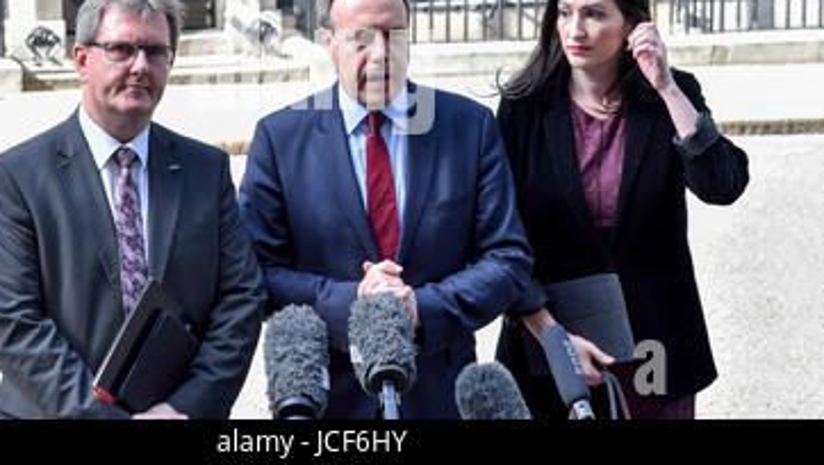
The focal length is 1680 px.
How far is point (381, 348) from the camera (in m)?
2.71
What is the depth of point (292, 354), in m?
2.65
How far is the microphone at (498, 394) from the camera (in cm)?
254.3
